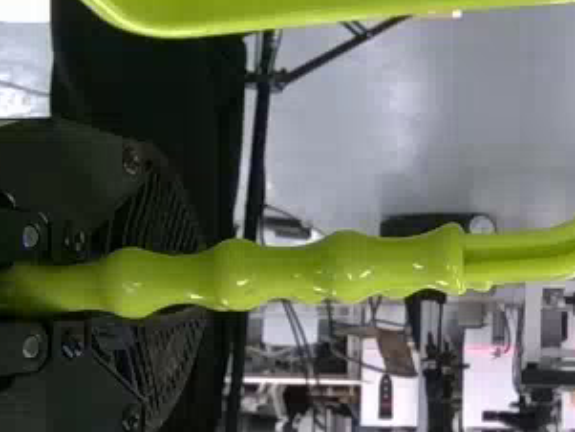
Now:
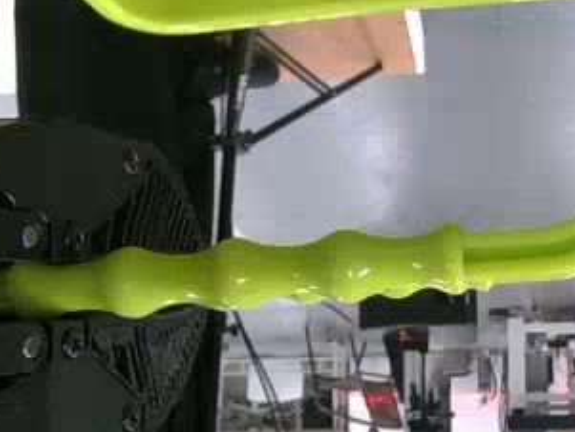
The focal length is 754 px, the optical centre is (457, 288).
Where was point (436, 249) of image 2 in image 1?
moved
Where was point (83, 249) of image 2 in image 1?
on the gripper
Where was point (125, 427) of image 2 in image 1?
on the gripper
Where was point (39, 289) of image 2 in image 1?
moved
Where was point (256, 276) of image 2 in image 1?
moved
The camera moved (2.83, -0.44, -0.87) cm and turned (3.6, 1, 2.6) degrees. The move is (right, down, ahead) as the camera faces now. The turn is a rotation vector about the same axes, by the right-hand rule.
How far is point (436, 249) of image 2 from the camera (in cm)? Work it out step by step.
Match in image 1: it moved, so can't triangulate
Depth by eye ≈ 15.8 cm
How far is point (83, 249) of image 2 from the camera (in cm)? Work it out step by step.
Match in image 1: it moves with the camera, so can't triangulate
Depth by eye ≈ 16.4 cm
